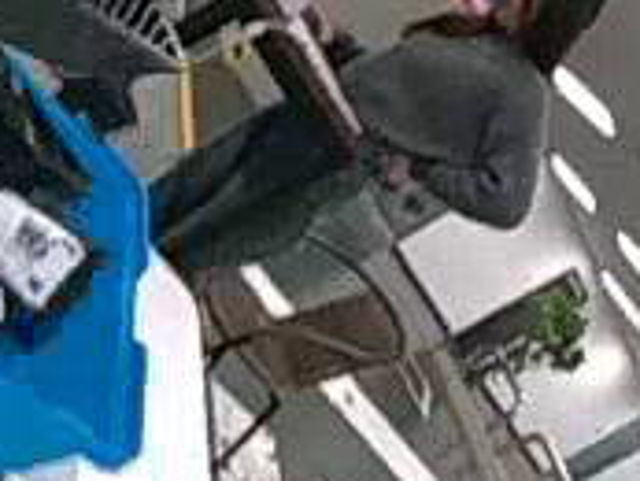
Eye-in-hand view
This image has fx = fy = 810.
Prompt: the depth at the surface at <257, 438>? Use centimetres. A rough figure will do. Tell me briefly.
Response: In this image, the depth of the surface at <257, 438> is roughly 305cm.

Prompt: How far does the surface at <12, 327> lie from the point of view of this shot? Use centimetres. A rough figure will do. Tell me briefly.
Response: The range from the camera to the surface at <12, 327> is 53cm.

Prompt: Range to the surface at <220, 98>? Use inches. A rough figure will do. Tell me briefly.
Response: Along the camera's viewing axis, the surface at <220, 98> is 212in out.

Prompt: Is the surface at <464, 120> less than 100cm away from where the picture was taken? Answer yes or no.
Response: No.

